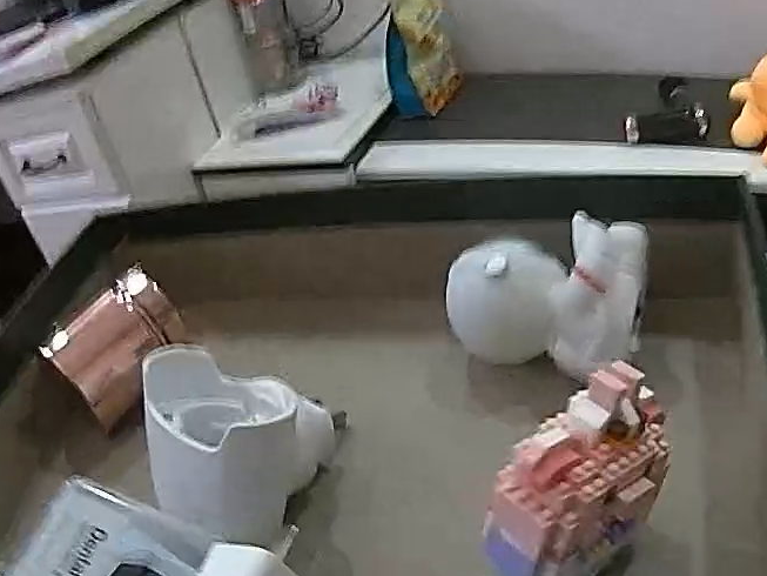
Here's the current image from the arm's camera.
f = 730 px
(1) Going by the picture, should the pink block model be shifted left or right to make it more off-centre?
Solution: right
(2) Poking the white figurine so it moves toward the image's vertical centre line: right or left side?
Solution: right
